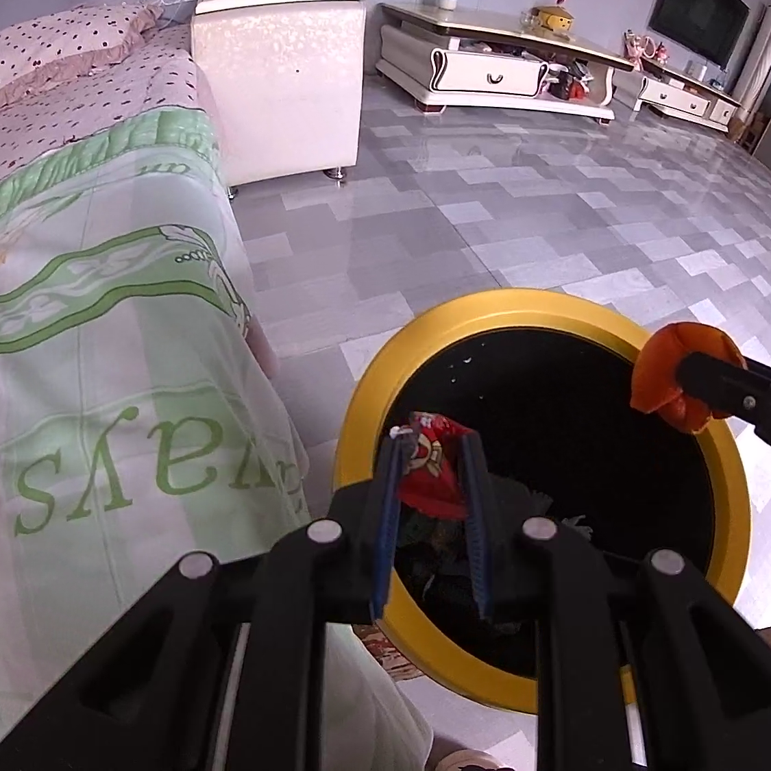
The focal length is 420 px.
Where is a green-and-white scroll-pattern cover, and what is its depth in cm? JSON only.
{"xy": [75, 388], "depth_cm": 20.8}
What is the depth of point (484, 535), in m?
0.076
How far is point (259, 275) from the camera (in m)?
0.934
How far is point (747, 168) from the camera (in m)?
2.730
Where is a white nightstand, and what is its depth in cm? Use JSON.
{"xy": [281, 57], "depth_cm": 83.9}
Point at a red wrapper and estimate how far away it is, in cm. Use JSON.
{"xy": [429, 487], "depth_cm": 11.5}
